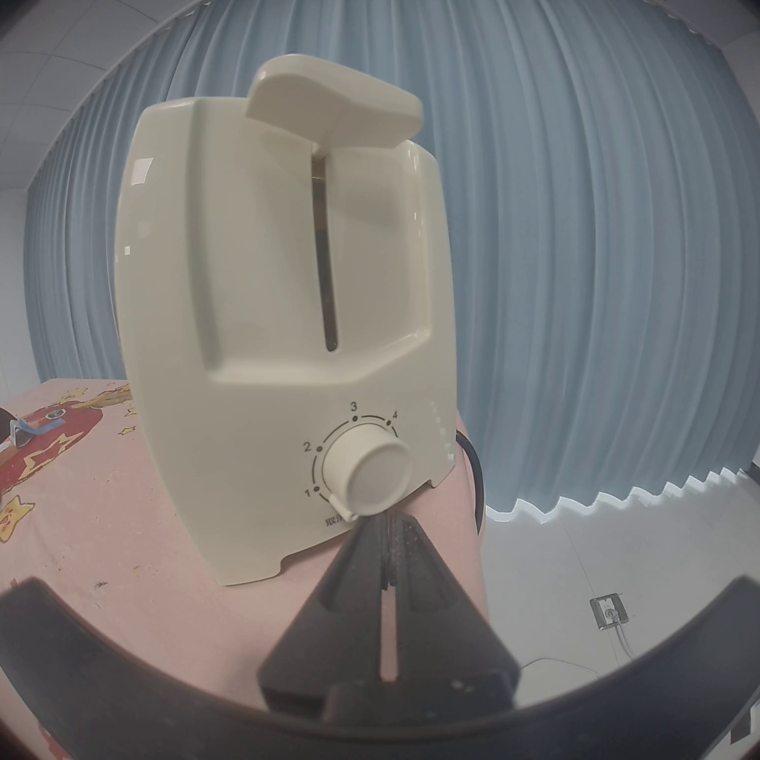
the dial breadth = 3.0 centimetres
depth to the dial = 7.6 centimetres
